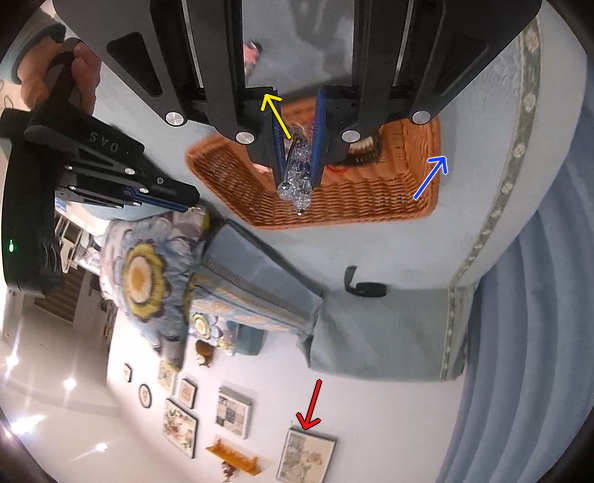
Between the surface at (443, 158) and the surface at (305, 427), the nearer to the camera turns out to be the surface at (443, 158).
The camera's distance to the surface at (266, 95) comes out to 0.062 metres.
